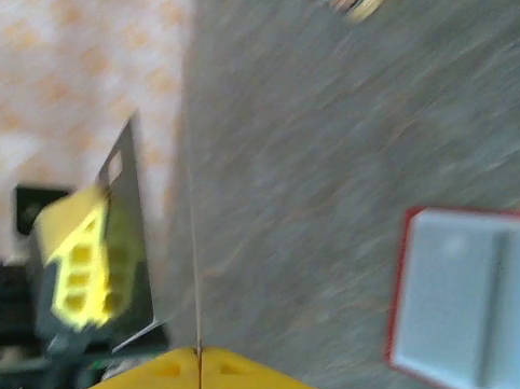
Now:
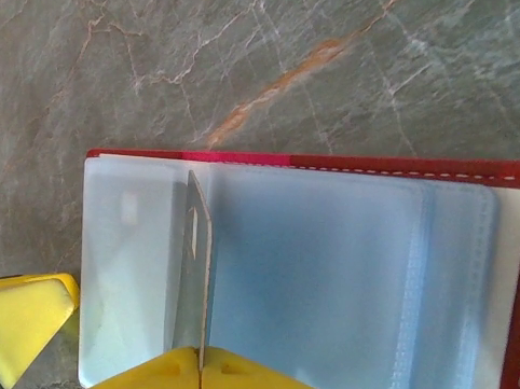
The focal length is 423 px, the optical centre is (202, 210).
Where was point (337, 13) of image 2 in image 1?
out of view
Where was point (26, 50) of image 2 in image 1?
[326, 134]
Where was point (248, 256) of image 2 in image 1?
out of view
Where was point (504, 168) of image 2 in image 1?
out of view
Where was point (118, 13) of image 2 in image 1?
[430, 121]
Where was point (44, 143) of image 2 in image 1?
[344, 199]
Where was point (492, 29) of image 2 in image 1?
out of view
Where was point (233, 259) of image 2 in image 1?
out of view
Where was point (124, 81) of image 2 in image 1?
[435, 165]
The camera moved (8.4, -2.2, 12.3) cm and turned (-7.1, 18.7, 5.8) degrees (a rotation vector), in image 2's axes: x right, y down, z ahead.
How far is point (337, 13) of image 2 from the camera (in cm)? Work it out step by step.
Match in image 1: out of view, so can't triangulate
Estimated depth ≈ 10.4 cm
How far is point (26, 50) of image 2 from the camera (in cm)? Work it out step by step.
Match in image 1: (326, 134)
Lens distortion: small
With the camera's turn undone = (326, 134) rotated by (7.1, -18.7, -5.8) degrees = (175, 77)
Parallax in x = 175 − 26 = 149 px
Pixels from centre = 175 − 202 = -27 px
Depth = (focal length × move right − pixels from centre × move ahead) / parallax = (423 × 8.4 − (-27) × 12.3) / 149 = (3553.2 − (-332.1)) / 149 = 3885.3 / 149 = 26.1 cm
